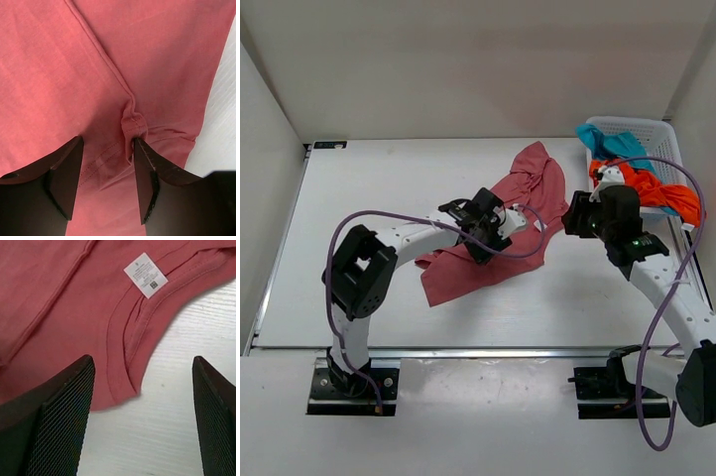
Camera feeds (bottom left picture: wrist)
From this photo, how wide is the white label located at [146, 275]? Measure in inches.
About 1.0 inches across.
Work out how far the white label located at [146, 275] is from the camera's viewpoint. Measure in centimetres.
Around 31.2 centimetres.
